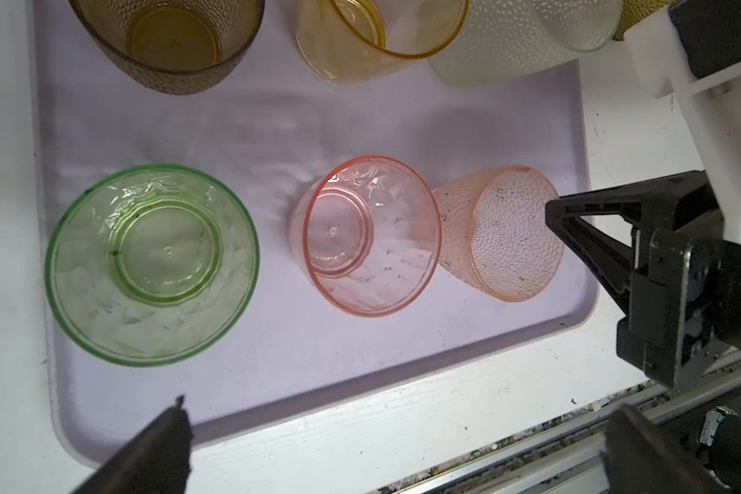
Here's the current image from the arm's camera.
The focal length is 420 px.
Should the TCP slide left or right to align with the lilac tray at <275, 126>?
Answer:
left
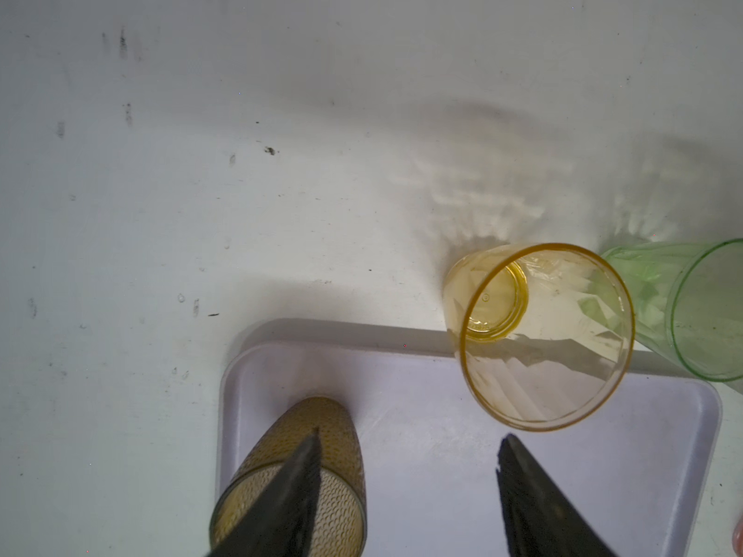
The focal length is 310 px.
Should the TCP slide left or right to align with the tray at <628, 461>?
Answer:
right
